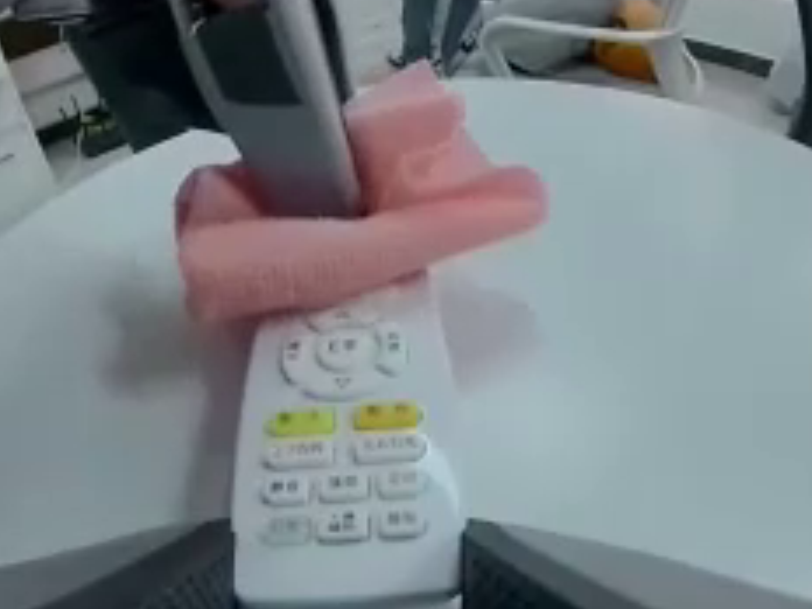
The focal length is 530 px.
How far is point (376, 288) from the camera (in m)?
0.148
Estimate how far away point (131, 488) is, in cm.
14.0
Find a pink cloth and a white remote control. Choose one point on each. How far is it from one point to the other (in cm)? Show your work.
Pink cloth: at (362, 246), depth ~ 14.6 cm
White remote control: at (337, 453), depth ~ 11.6 cm
Offset across the image ~ 4.8 cm
Depth offset = 14.6 - 11.6 = 3.0 cm
Distance = sqrt(offset across the image**2 + depth offset**2) = sqrt(4.8**2 + 3.0**2) = 5.7 cm
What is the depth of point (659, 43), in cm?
70.7
